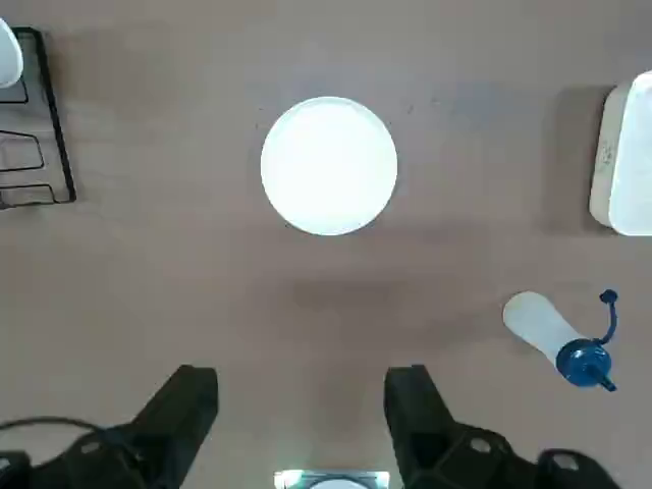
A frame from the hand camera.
In this photo, the way the bottle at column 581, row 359 must go, left or right, to reach the round plate at column 329, row 167 is left.
For the bottle versus the round plate at column 329, row 167 in the camera frame, the vertical direction is down.
